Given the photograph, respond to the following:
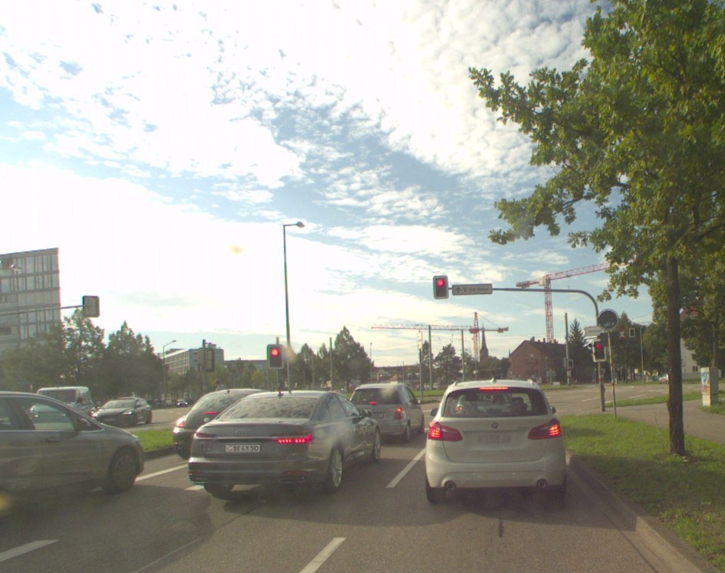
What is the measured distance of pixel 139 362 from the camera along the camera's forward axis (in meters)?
86.3

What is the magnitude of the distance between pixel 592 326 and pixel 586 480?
16851mm

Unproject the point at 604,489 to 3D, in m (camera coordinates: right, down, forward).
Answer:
(3.09, 2.53, 6.38)

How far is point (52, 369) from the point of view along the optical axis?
71.2 meters

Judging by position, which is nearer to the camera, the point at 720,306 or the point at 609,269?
the point at 609,269

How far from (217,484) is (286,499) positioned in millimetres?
1054

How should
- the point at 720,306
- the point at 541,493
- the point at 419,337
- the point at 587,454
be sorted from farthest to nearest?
the point at 419,337, the point at 720,306, the point at 587,454, the point at 541,493

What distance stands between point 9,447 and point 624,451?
876 cm

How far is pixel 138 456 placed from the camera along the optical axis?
30.7ft

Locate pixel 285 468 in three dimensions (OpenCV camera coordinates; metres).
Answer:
(-0.93, 2.27, 7.11)

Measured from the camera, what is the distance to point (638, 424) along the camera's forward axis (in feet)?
43.5

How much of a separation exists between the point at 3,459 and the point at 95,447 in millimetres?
1347

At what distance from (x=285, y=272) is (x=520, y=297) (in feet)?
40.0

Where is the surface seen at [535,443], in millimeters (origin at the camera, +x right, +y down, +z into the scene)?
(2047, 1790, 6108)

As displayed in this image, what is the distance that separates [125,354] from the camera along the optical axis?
85.0 m

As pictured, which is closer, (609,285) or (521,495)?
(521,495)

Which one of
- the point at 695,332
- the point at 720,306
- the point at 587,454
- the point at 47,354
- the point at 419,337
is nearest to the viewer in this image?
the point at 587,454

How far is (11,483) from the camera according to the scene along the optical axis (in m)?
7.02

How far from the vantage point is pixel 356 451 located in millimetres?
10430

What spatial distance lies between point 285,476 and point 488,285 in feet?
59.6

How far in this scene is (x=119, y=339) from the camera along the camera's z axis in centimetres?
8863

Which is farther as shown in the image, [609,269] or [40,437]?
[609,269]

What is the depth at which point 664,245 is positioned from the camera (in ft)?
22.9
